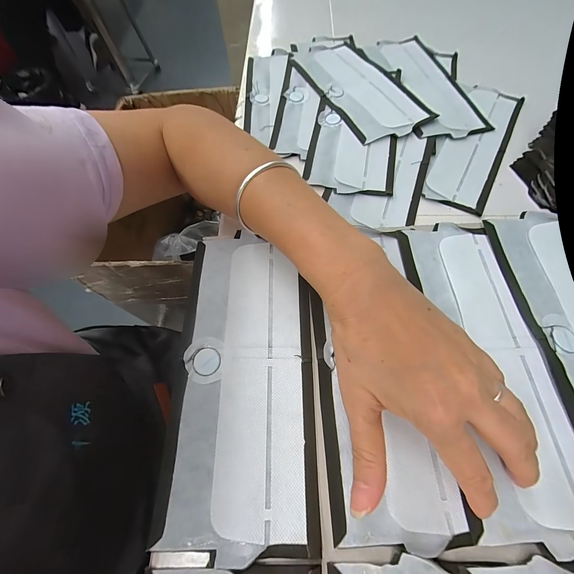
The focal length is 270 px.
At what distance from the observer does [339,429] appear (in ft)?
0.65

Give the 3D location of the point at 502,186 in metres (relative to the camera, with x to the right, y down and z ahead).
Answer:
(0.255, -0.119, 0.319)

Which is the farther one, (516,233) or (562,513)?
(516,233)

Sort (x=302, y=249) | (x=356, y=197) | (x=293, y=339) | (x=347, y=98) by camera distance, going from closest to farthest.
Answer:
(x=302, y=249), (x=293, y=339), (x=356, y=197), (x=347, y=98)

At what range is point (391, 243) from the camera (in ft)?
0.85

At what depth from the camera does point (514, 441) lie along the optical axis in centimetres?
15.2

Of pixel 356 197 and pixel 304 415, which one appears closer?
pixel 304 415

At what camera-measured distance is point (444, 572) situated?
0.16 meters

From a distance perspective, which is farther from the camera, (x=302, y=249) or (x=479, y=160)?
(x=479, y=160)

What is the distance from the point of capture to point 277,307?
0.24m

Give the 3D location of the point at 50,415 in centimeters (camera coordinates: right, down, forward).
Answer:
(-16.5, 9.0, 18.9)

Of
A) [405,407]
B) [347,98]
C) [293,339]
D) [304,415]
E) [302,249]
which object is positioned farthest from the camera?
[347,98]

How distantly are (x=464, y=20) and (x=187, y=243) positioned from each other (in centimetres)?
137.8

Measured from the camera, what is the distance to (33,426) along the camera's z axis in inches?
6.86

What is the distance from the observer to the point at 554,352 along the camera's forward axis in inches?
8.28

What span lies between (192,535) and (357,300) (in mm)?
184

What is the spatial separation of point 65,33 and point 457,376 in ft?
7.54

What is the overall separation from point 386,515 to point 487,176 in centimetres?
36.1

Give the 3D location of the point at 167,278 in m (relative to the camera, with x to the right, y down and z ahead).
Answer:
(-0.167, -0.012, 0.378)

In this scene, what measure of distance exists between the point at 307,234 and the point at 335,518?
188mm

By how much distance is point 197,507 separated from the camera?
181 mm

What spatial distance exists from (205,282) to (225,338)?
56 mm

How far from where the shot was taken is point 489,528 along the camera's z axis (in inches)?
6.74
